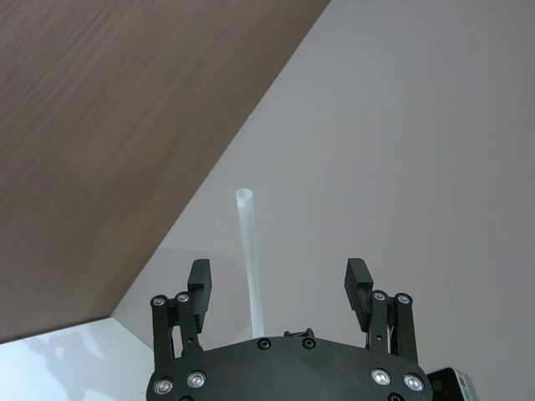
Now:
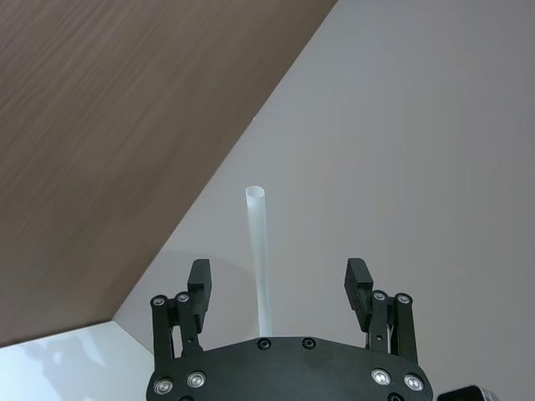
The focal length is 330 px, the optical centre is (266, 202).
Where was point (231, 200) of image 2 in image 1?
[226, 199]
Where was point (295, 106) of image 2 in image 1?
[289, 106]
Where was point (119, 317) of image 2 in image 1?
[117, 313]
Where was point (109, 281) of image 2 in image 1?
[108, 279]
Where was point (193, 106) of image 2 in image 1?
[189, 107]
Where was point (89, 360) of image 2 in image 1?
[90, 355]
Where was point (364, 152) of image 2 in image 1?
[356, 151]
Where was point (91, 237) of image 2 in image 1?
[91, 236]
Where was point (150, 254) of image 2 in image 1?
[148, 251]
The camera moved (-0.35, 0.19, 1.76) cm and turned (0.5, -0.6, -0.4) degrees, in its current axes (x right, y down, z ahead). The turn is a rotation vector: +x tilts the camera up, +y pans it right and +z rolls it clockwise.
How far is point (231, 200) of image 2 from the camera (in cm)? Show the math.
In image 1: (226, 199)
Lens distortion: small
Corrected for the turn = (226, 199) rotated by (-0.5, 0.6, 0.4) degrees = (230, 202)
Shift in y = 202 - 200 = 2 px, too small to triangulate
Depth by eye ≈ 74.8 cm
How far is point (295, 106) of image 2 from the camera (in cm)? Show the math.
In image 1: (289, 106)
Lens distortion: small
Corrected for the turn = (289, 106) rotated by (-0.5, 0.6, 0.4) degrees = (293, 109)
Shift in y = 109 - 106 = 3 px, too small to triangulate
Depth by eye ≈ 75.1 cm
